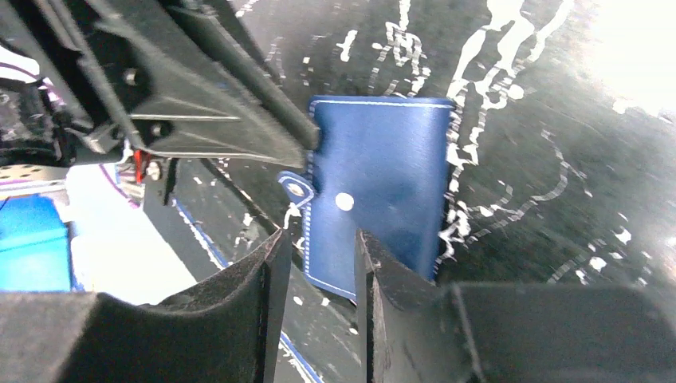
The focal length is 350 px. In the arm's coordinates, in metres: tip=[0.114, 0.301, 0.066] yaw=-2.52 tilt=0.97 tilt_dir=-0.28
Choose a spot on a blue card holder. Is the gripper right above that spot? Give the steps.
Blue card holder: at (369, 187)
Spot straight below the gripper: (367, 221)
Error right in the picture ≈ 0.001 m
Error up in the picture ≈ 0.017 m
Picture right, in the arm's axes = (cos(yaw), sin(yaw)) = (cos(-2.52), sin(-2.52)) = (-0.813, -0.582)
Picture up, in the arm's axes = (-sin(yaw), cos(yaw)) = (0.582, -0.813)
Move = error right · picture right + error up · picture up = 0.001 · (-0.813, -0.582) + 0.017 · (0.582, -0.813) = (0.009, -0.014) m
Target = tip + move = (0.114, 0.301) + (0.009, -0.014) = (0.123, 0.287) m
Distance to move = √(0.009² + (-0.014)²) = 0.017 m
Lined up (within 0.02 m)? 0.017 < 0.02, so yes
